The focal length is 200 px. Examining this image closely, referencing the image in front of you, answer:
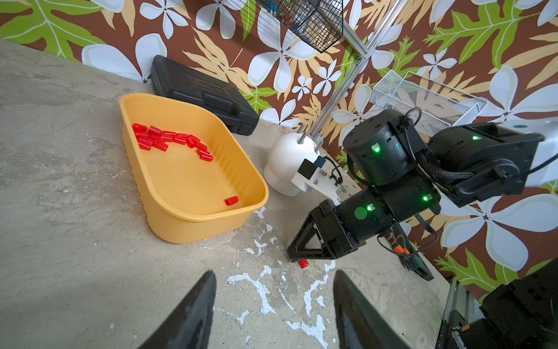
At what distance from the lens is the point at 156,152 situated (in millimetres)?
323

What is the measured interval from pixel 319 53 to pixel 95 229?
0.791 metres

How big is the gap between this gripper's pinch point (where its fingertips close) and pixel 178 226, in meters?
0.152

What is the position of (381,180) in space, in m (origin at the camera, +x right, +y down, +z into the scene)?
(0.118, 0.010, 0.222)

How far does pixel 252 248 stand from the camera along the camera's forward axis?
29.1 centimetres

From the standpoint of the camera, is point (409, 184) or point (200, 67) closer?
point (409, 184)

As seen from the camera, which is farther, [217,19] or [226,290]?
[217,19]

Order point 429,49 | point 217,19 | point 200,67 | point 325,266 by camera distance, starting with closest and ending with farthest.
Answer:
point 325,266 < point 217,19 < point 200,67 < point 429,49

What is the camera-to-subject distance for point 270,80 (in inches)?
27.45

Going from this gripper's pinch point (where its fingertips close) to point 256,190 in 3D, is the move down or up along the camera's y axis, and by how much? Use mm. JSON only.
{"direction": "up", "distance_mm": 22}

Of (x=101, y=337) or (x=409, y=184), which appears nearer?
(x=101, y=337)

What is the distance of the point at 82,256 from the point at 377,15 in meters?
1.028

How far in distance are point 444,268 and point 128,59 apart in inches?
42.15

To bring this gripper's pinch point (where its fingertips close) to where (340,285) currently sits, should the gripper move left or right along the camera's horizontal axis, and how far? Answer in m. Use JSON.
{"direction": "right", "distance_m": 0.028}

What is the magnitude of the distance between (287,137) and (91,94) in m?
0.364

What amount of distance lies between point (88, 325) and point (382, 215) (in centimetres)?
30.0

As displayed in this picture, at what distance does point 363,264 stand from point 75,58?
738 millimetres

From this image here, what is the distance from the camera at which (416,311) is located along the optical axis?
39.2 cm

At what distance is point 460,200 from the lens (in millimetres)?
203

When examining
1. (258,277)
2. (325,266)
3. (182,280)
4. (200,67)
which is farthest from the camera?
(200,67)

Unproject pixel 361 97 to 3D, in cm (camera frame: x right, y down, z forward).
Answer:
(37.0, -30.2, 85.2)

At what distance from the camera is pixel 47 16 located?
1.194 feet

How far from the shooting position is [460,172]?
0.196m

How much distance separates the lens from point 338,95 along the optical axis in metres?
0.911

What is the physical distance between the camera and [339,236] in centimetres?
24.5

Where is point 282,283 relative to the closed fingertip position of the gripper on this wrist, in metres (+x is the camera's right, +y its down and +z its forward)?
(0.007, 0.098, 0.180)

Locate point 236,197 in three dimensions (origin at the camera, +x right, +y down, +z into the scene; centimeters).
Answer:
(-6.9, 4.3, 33.6)
